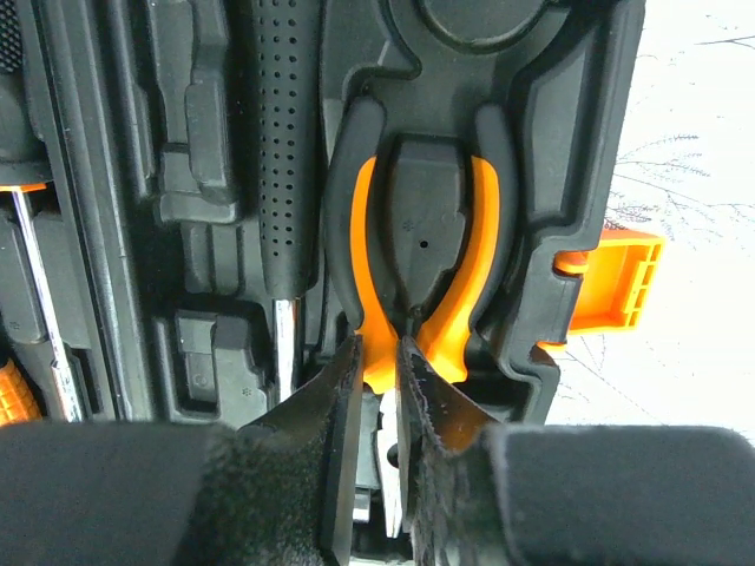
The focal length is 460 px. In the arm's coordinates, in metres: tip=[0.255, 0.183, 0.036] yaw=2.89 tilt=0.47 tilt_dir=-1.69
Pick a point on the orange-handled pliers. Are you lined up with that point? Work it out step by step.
Orange-handled pliers: at (444, 335)
Going straight down, the gripper lands at: (379, 345)
Gap right in the picture ≈ 0.020 m
Gap up in the picture ≈ 0.007 m
Picture right, in the arm's axes = (cos(yaw), sin(yaw)) = (cos(2.89), sin(2.89)) = (-0.969, 0.249)
Picture up, in the arm's axes = (-sin(yaw), cos(yaw)) = (-0.249, -0.969)
Move = gap right × picture right + gap up × picture up = 0.020 × (-0.969, 0.249) + 0.007 × (-0.249, -0.969) = (-0.021, -0.002) m
Target = tip + move = (0.255, 0.183) + (-0.021, -0.002) = (0.234, 0.181) m
Distance to move = √((-0.021)² + (-0.002)²) = 0.021 m
Lined up (within 0.02 m)? 0.021 ≥ 0.02, so no
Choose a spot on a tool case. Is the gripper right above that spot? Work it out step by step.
Tool case: at (171, 106)
Going straight down, the gripper lands at: (379, 345)
Gap right in the picture ≈ -0.060 m
Gap up in the picture ≈ 0.072 m
Picture right, in the arm's axes = (cos(yaw), sin(yaw)) = (cos(2.89), sin(2.89)) = (-0.969, 0.249)
Picture up, in the arm's axes = (-sin(yaw), cos(yaw)) = (-0.249, -0.969)
Move = gap right × picture right + gap up × picture up = -0.060 × (-0.969, 0.249) + 0.072 × (-0.249, -0.969) = (0.040, -0.085) m
Target = tip + move = (0.255, 0.183) + (0.040, -0.085) = (0.295, 0.098) m
Distance to move = √(0.040² + (-0.085)²) = 0.094 m
Lined up (within 0.02 m)? 0.094 ≥ 0.02, so no
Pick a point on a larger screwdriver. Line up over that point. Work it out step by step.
Larger screwdriver: at (287, 34)
Going straight down, the gripper lands at: (379, 345)
Gap right in the picture ≈ -0.024 m
Gap up in the picture ≈ 0.090 m
Picture right, in the arm's axes = (cos(yaw), sin(yaw)) = (cos(2.89), sin(2.89)) = (-0.969, 0.249)
Picture up, in the arm's axes = (-sin(yaw), cos(yaw)) = (-0.249, -0.969)
Move = gap right × picture right + gap up × picture up = -0.024 × (-0.969, 0.249) + 0.090 × (-0.249, -0.969) = (0.001, -0.093) m
Target = tip + move = (0.255, 0.183) + (0.001, -0.093) = (0.256, 0.090) m
Distance to move = √(0.001² + (-0.093)²) = 0.093 m
Lined up already (within 0.02 m)? 0.093 ≥ 0.02, so no
